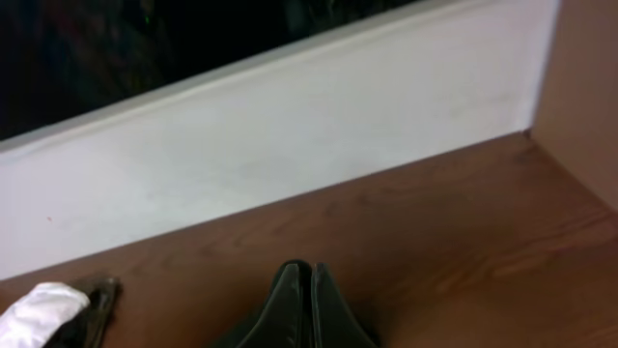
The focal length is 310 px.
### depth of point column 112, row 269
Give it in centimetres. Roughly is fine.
86 cm

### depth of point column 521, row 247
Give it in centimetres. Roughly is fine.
60 cm

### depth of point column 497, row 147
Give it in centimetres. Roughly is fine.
80 cm

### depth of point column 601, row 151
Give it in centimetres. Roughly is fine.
61 cm

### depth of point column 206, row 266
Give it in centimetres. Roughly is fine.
78 cm

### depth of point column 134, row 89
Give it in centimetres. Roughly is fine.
209 cm

